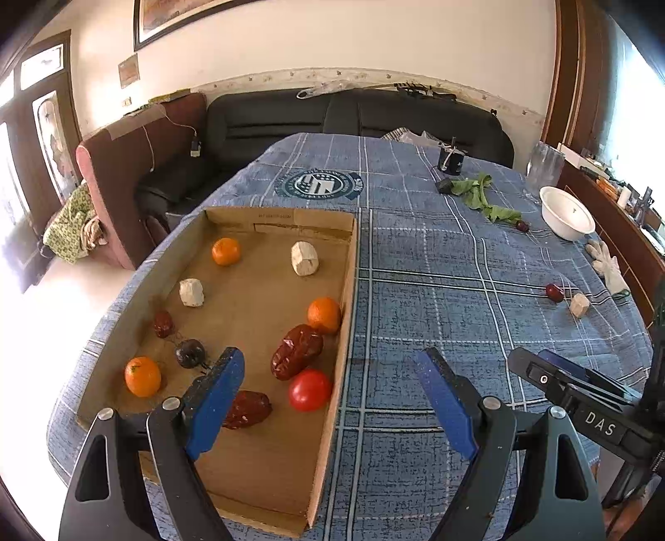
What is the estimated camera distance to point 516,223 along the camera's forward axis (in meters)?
0.36

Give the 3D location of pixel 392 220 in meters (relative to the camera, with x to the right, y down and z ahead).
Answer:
(0.079, -0.076, 0.316)

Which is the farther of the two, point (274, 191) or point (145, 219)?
point (145, 219)

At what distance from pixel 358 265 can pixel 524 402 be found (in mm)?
231

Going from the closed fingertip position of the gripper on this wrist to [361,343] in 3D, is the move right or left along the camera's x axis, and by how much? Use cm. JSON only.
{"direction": "right", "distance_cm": 2.7}

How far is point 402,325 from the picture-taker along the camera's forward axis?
23.2 centimetres

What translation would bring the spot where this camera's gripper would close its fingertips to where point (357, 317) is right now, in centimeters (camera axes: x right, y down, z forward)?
(2.4, 0.0, 10.7)

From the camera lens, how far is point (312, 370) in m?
0.17

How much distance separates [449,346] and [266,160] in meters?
0.50

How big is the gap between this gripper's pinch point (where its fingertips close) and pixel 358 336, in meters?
0.10

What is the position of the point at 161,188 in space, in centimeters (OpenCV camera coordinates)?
(-87.6, -47.4, 104.5)

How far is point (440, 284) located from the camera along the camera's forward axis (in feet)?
0.88

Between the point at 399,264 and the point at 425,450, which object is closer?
the point at 425,450

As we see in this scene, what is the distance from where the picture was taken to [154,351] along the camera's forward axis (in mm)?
194

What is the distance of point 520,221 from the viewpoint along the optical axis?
1.171 ft

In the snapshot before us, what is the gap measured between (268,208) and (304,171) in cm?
21.0

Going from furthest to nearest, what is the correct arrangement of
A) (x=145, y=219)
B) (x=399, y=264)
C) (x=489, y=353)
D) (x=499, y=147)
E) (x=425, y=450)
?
(x=145, y=219) → (x=499, y=147) → (x=399, y=264) → (x=489, y=353) → (x=425, y=450)

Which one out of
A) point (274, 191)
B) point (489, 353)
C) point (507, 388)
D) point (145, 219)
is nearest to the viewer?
point (507, 388)

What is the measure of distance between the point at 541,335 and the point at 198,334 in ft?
1.20

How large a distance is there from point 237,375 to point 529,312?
0.31 m

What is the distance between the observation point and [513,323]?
9.06 inches

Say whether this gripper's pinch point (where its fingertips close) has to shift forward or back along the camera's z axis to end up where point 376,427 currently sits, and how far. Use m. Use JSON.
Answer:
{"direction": "forward", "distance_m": 0.036}

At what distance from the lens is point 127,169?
3.100ft

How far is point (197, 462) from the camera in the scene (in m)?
0.14

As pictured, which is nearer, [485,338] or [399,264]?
[485,338]

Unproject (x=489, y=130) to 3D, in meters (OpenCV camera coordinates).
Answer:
(0.846, -0.798, 1.001)

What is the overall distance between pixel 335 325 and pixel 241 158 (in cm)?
142.8
